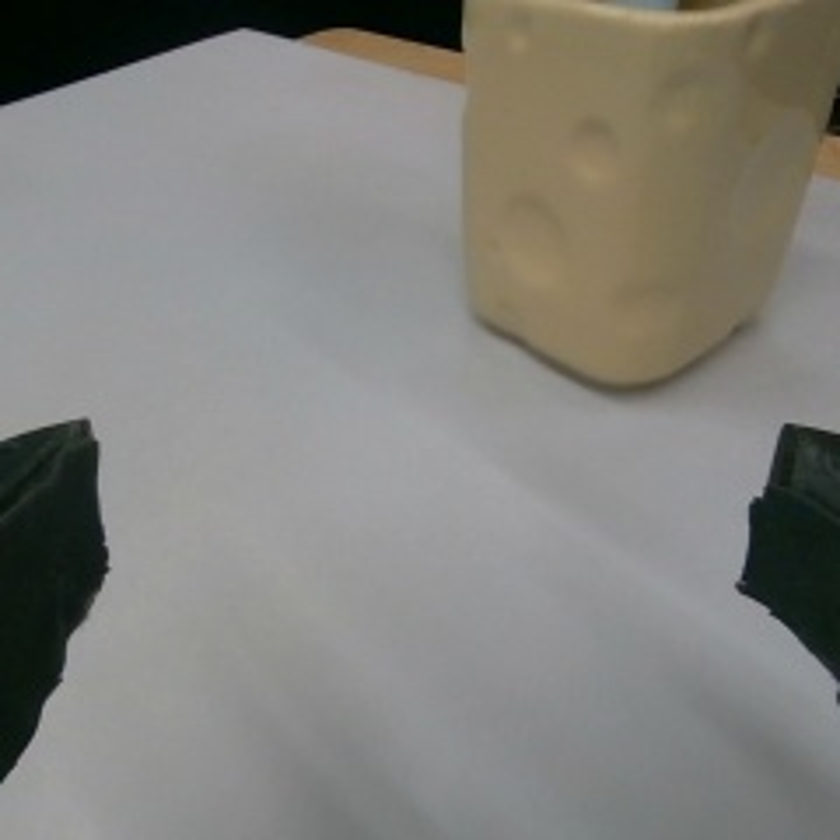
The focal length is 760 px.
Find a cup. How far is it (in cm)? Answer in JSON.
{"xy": [642, 173], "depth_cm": 18.8}
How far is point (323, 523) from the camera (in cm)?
21.3
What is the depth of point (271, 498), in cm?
22.2
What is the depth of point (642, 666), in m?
0.171
